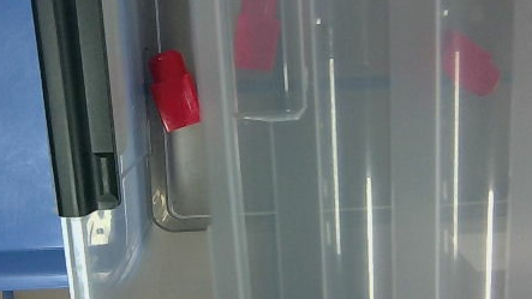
Side to side, the width of the red block near 173,89 is about 32 mm.
The length of the red block near 173,89 is about 56 mm.
